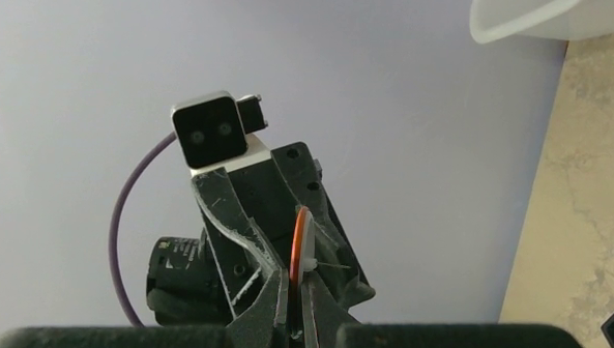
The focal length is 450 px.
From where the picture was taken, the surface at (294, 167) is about 10.4 inches away.
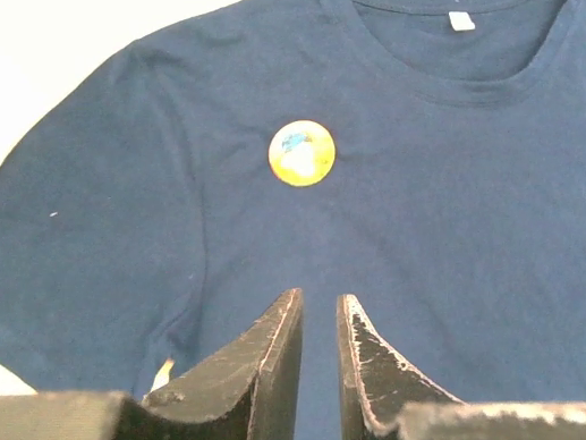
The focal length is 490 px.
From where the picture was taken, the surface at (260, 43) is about 13.5 inches away.
